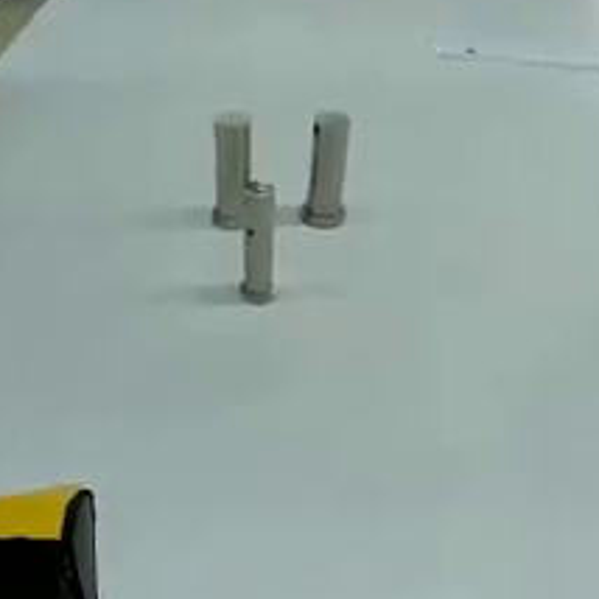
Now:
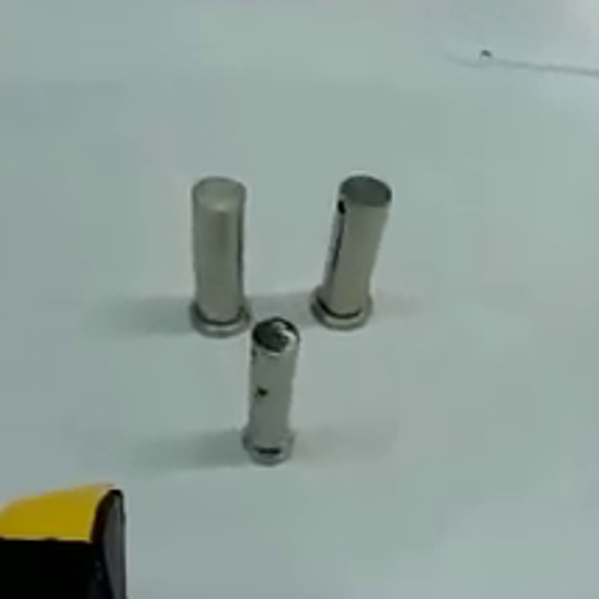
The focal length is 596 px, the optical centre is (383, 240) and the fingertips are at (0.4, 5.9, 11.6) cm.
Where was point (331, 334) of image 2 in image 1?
[314, 231]
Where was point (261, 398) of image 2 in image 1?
[251, 241]
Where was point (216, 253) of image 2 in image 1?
[231, 165]
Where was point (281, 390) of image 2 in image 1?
[263, 234]
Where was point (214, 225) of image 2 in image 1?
[229, 143]
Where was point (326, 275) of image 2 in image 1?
[309, 189]
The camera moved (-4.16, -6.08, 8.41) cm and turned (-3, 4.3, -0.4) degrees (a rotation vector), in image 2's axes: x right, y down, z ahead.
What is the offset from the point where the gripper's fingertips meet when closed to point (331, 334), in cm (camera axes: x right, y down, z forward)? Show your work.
Same point in image 1: (314, 231)
Lens distortion: small
Without the rotation = (314, 231) rotated by (3, -4.3, 0.4) degrees = (268, 199)
Parallax in y = 199 − 334 = -135 px
Pixels from centre = 199 − 240 = -41 px
Depth = (focal length × move down − pixels from centre × move ahead) ÷ parallax = (596 × (-6.08) − (-41) × 8.41) ÷ (-135) = (-3623.68 − (-344.81)) ÷ (-135) = -3278.87 ÷ (-135) = 24.3 cm
Right of the camera = (x − centre x) × depth ÷ focal length = (331 − 383) × 24.3 ÷ 596 = -2.1 cm
Down from the camera = (y − centre y) × depth ÷ focal length = (334 − 240) × 24.3 ÷ 596 = 3.8 cm
Offset = (right, down, depth) − fingertips = (-2.1, 3.8, 24.3) − (0.4, 5.9, 11.6) = (-2.5, -2.1, 12.7) cm
If I closed now, would that point be between the fingertips? no
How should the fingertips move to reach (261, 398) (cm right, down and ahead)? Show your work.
Same point in image 1: (251, 241)
Lens distortion: small
Without the rotation = (251, 241) rotated by (3, -4.3, 0.4) degrees = (203, 208)
Parallax in y = 208 − 398 = -190 px
Pixels from centre = 208 − 240 = -32 px
Depth = (focal length × move down − pixels from centre × move ahead) ÷ parallax = (596 × (-6.08) − (-32) × 8.41) ÷ (-190) = (-3623.68 − (-269.12)) ÷ (-190) = -3354.56 ÷ (-190) = 17.7 cm
Right of the camera ≈ -3.8 cm
Down from the camera ≈ 4.9 cm
Offset = (right, down, depth) − fingertips = (-3.8, 4.9, 17.7) − (0.4, 5.9, 11.6) = (-4.2, -1.0, 6.1) cm
If I closed now, would that point be between the fingertips? no
